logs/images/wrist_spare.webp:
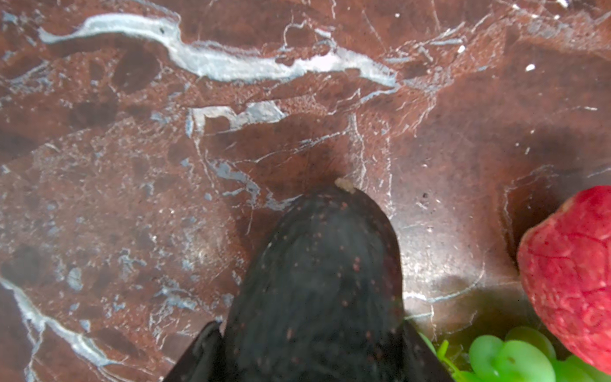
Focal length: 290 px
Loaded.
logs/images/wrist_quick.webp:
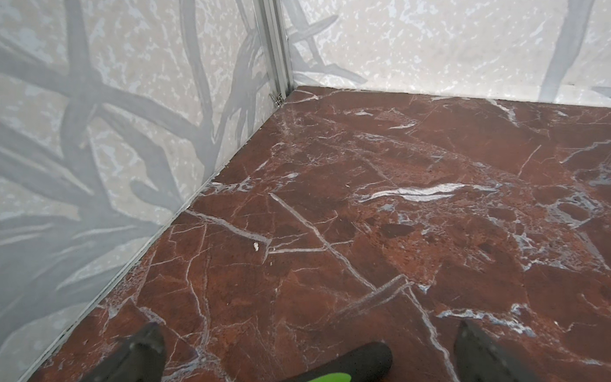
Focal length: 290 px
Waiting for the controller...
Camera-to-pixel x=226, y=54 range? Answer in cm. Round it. 41 centimeters
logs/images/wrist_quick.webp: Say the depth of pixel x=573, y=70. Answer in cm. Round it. 35 centimeters
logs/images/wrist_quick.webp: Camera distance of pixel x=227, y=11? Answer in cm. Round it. 39 centimeters
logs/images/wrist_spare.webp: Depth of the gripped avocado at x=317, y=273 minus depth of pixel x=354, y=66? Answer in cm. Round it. -3 centimeters
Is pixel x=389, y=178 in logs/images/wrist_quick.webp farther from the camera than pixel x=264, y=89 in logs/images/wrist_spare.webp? Yes
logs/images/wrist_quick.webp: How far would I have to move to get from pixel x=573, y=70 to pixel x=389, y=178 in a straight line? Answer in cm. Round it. 28 centimeters
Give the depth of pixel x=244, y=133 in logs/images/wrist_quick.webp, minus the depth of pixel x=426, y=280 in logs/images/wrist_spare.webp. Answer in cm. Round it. 35 centimeters
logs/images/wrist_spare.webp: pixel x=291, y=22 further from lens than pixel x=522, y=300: No
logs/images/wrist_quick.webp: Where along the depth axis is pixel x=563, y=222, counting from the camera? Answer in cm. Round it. 23 centimeters
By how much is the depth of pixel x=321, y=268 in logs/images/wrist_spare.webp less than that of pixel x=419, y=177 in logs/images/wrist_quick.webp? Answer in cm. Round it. 22 centimeters
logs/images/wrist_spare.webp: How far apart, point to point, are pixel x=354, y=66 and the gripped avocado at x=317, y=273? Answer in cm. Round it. 7 centimeters
